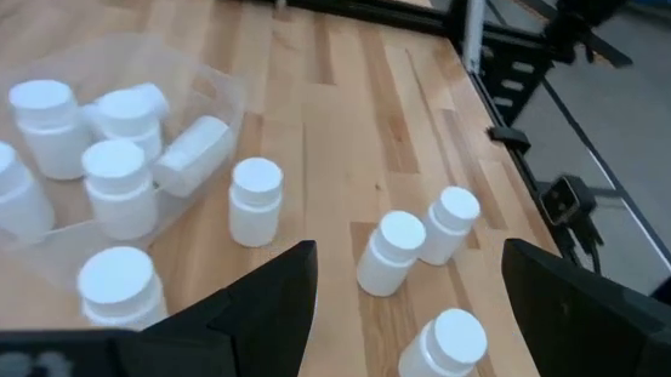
Question: If I put my fingers on the left side of the cap located at (259, 177), from the camera's view, are they between the cap located at (259, 177) and the bottle located at (442, 355)?
Answer: No.

Question: Starting your eye at the bottle located at (442, 355) in the image and moving it to the cap located at (259, 177), does your gaze move left or right?
Answer: Left.

